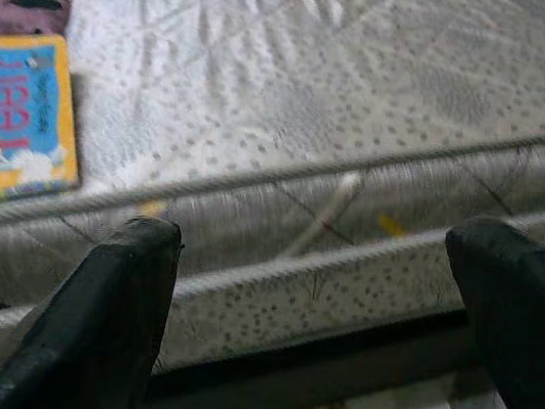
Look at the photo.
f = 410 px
Between the surface at [432, 37] and the surface at [329, 164], which is further from where the shot was taken? -> surface at [432, 37]
Between the book at [7, 117] and the surface at [495, 306], which is further from where the shot was taken? -> book at [7, 117]
Between the surface at [100, 21] and the surface at [59, 103], which is further from where the shot was taken? -> surface at [100, 21]
Between the surface at [496, 211] and the surface at [332, 405], which is further from where the shot was taken? -> surface at [332, 405]
Give an estimate of the distance between the surface at [332, 405] and the book at [7, 117]. Measure in cm. Just the number. -> 53
Judging from the image, how far is the surface at [100, 21] from the surface at [432, 37] (cm)? Just the number. -> 38
Taking depth into account, what's the distance between the surface at [329, 164] and the surface at [495, 306] (cm)? Just the number. -> 24
